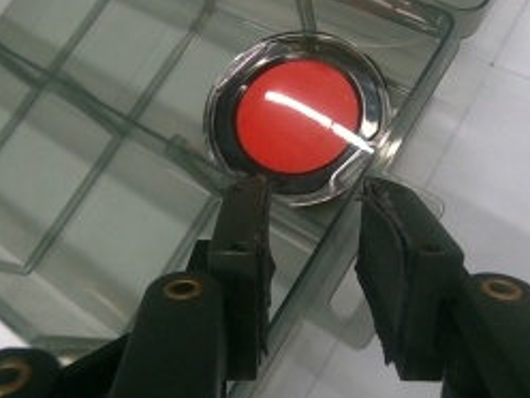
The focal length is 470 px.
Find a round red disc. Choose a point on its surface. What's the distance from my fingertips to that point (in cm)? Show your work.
Where the fingertips would meet: pixel (315, 232), depth ≈ 11.2 cm
Round red disc: pixel (298, 112), depth ≈ 15.0 cm
Forward = object depth - fingertip depth = 15.0 - 11.2 = 3.8 cm
Right of the fingertips ≈ -0.3 cm
Down from the fingertips ≈ -3.6 cm
Distance = √(forward² + right² + down²) = √(3.8² + (-0.3)² + (-3.6)²) = 5.2 cm
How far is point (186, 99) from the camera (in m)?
0.175
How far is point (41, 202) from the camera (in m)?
0.177
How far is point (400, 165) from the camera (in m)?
0.153
